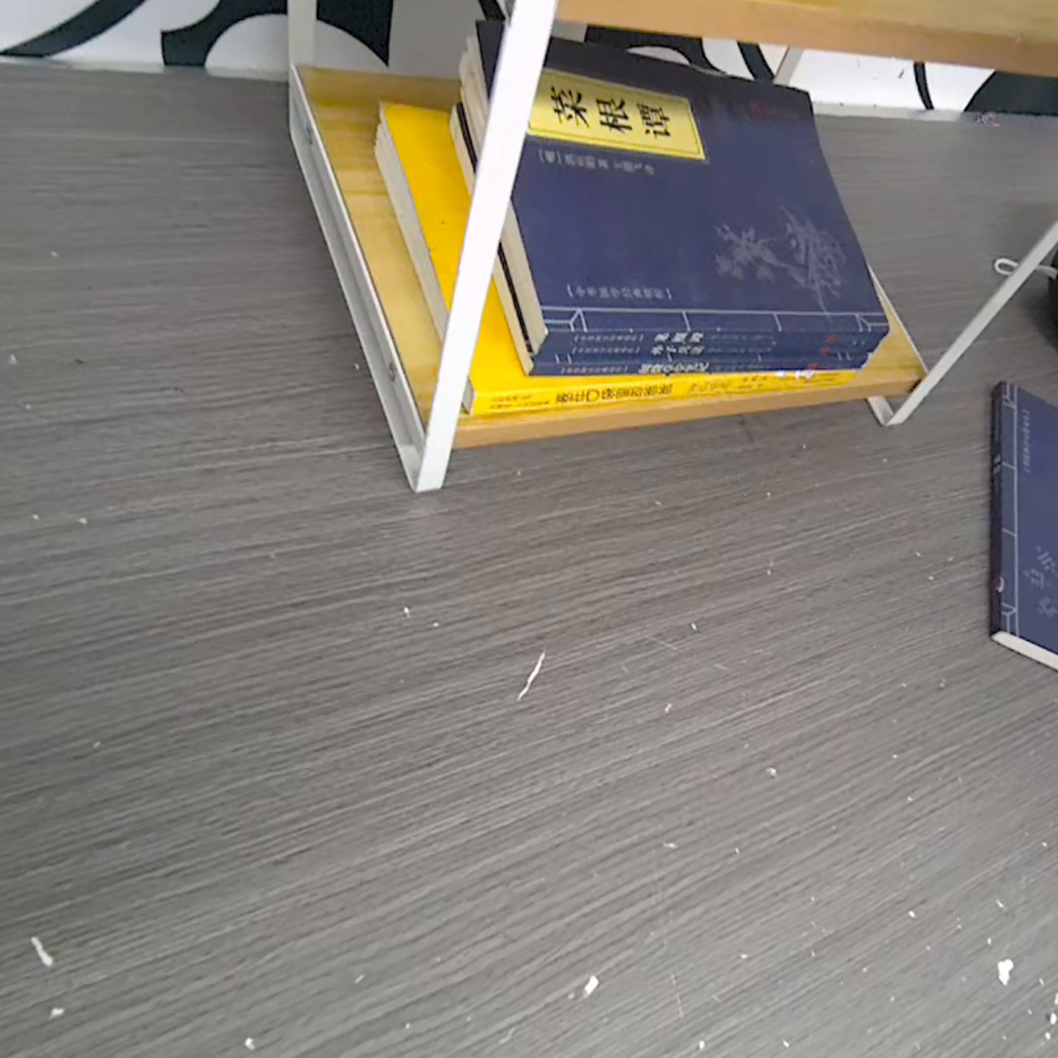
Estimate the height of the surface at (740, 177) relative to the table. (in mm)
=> 85 millimetres.
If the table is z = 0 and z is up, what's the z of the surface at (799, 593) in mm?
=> 0 millimetres.
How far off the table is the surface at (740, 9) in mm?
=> 203 millimetres.
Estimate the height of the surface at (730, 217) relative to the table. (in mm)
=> 82 millimetres.
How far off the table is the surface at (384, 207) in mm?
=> 39 millimetres.
